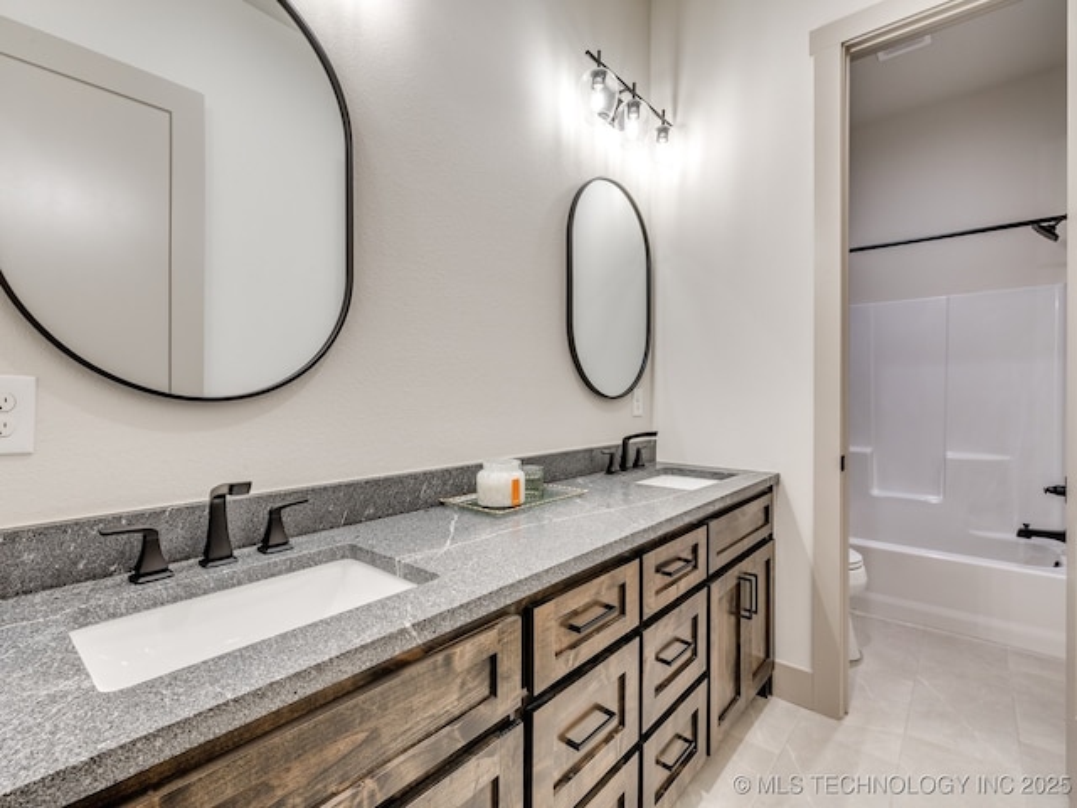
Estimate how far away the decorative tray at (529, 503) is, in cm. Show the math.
Edge pixels: (443, 506), (587, 489)
Real span ≈ 38.5 cm
Span in pixels = √((587 - 443)² + (506 - 489)²) = 145 px
Focal length ≈ 540 px
Depth = focal length · real span / span in pixels = 540 · 38.5 / 145 = 143.4 cm
